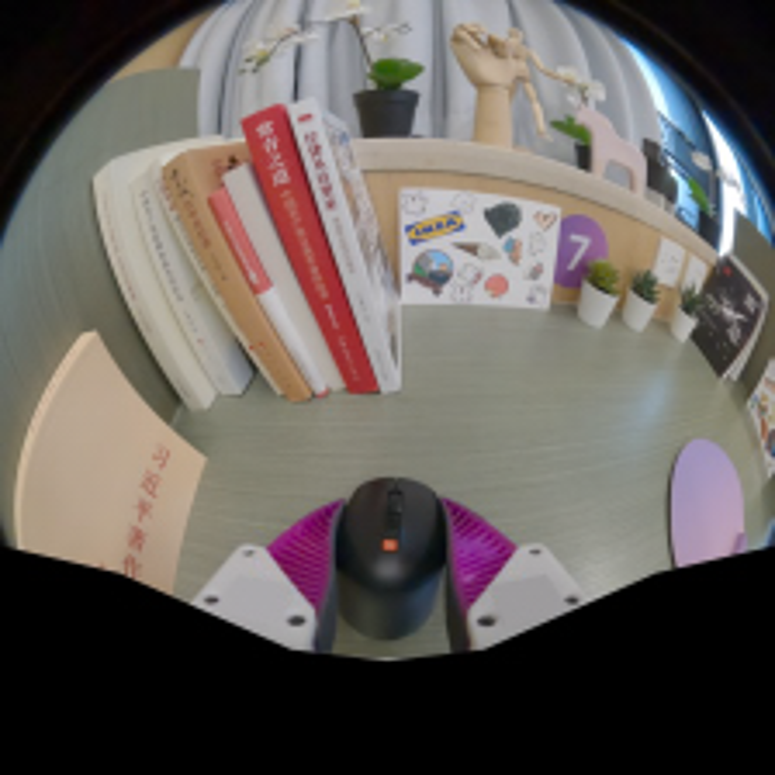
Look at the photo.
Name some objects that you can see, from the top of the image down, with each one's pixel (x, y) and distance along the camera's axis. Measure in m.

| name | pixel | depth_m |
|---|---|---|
| brown book | [192, 178] | 0.122 |
| white book | [243, 188] | 0.142 |
| white book | [340, 195] | 0.154 |
| red book | [292, 205] | 0.154 |
| purple round card | [582, 240] | 0.318 |
| sticker-covered white card | [458, 247] | 0.334 |
| small potted succulent | [596, 299] | 0.325 |
| white book | [226, 365] | 0.251 |

